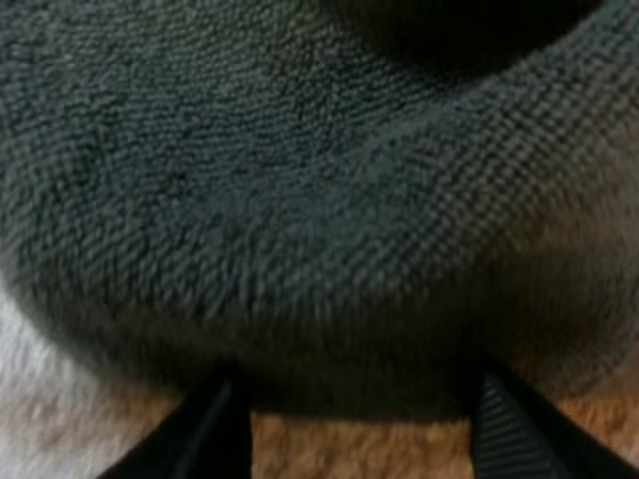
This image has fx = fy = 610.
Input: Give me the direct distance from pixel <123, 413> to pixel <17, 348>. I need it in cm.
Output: Best guess: 3.2 cm.
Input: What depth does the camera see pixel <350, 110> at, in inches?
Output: 5.4 in from the camera.
